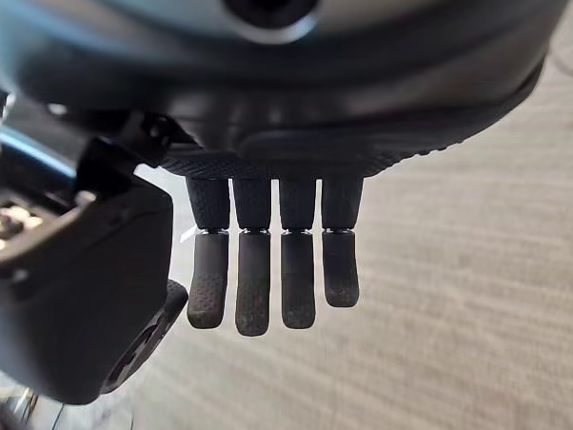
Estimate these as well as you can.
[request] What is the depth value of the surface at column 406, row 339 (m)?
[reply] Around 0.508 metres.
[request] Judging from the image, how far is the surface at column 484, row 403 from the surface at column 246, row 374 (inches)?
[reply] Around 17.7 inches.
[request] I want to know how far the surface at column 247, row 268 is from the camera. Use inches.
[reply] Around 5.3 inches.
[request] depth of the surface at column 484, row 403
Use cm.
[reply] Around 42.7 centimetres.
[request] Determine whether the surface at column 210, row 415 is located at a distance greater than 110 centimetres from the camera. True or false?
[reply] False.
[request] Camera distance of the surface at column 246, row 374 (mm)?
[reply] Around 638 millimetres.
